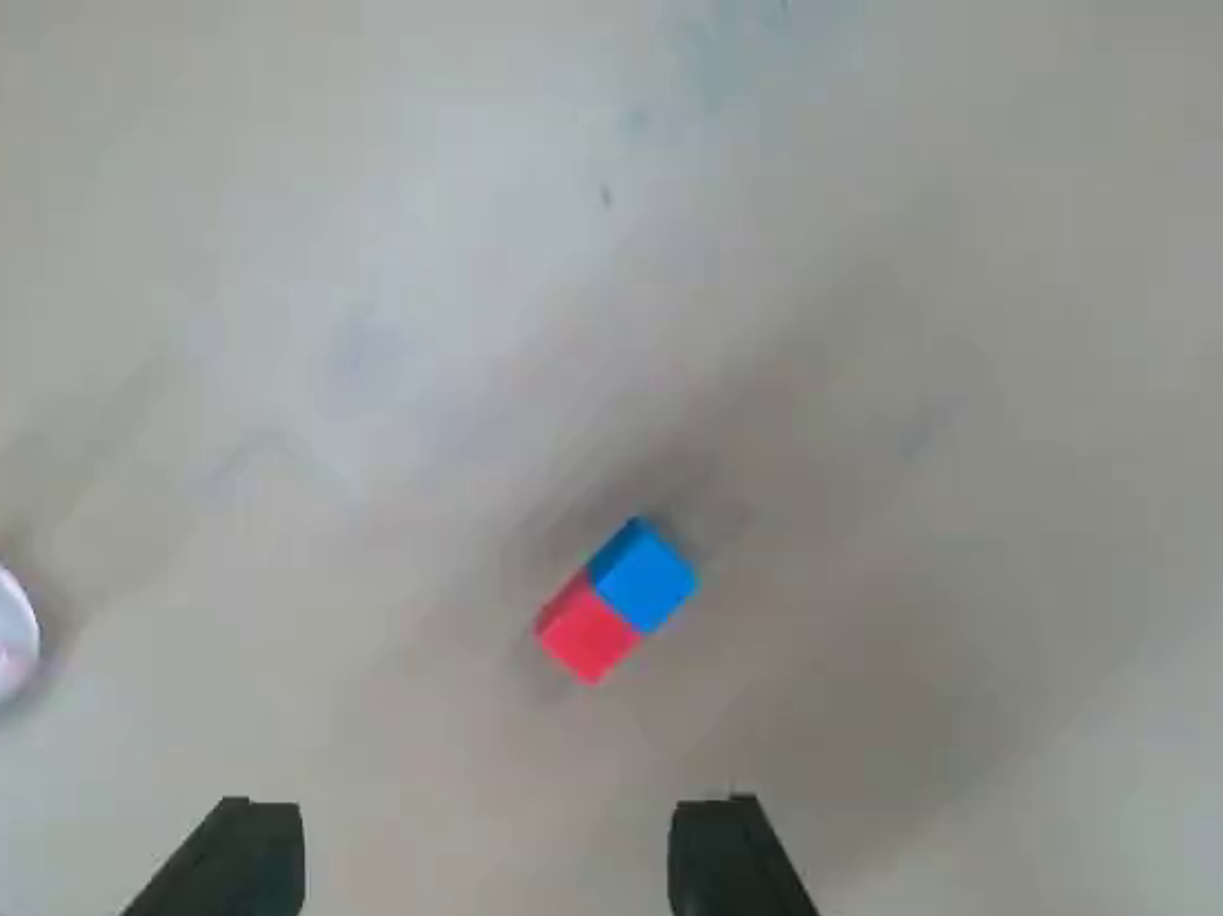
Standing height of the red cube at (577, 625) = 31 mm
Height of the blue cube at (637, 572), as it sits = 31 mm
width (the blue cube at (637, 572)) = 43 mm
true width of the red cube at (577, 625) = 43 mm
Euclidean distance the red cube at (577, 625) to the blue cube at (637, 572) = 37 mm
